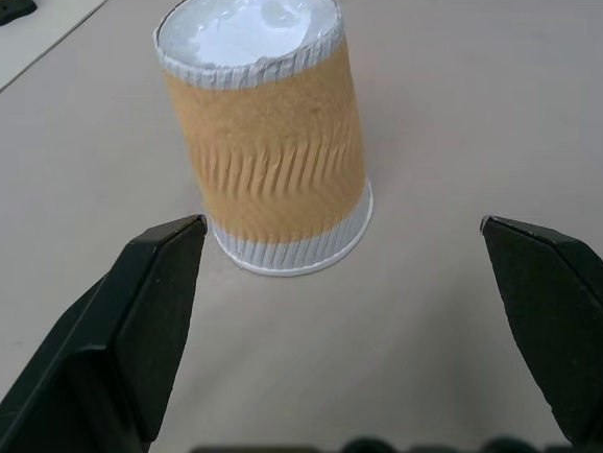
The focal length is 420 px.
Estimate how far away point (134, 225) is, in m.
0.185
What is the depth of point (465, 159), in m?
0.186
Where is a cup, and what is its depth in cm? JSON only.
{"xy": [251, 50], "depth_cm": 11.7}
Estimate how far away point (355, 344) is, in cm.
14.1
